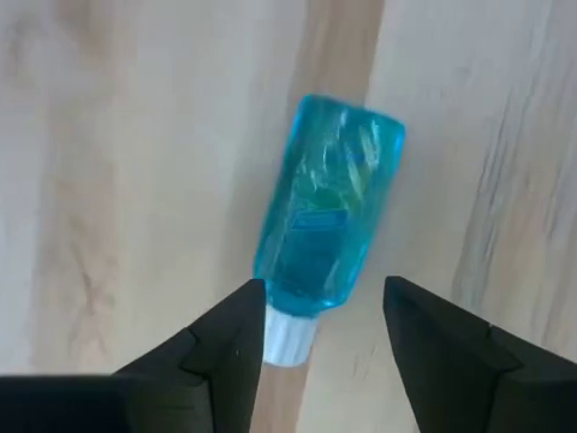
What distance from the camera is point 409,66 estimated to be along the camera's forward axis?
0.131 metres

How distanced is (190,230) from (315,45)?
8.5cm

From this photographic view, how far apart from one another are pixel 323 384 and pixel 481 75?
0.414ft

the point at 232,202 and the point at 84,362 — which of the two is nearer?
the point at 232,202

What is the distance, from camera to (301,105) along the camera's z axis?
135 mm

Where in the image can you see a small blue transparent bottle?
(325, 215)

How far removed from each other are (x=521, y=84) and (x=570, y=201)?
41mm

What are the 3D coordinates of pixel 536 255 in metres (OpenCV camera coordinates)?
(0.084, 0.013, 0.130)

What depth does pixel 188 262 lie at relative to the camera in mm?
159

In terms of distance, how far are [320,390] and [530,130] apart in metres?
0.121

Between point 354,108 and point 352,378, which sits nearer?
point 354,108

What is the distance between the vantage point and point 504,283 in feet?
0.438

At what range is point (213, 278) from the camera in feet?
0.518

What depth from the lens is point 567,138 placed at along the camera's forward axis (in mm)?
124

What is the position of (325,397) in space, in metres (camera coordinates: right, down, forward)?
(0.015, 0.072, 0.154)

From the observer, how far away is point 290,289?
13.0 centimetres

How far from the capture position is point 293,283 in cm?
12.9

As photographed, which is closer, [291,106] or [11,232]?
[291,106]
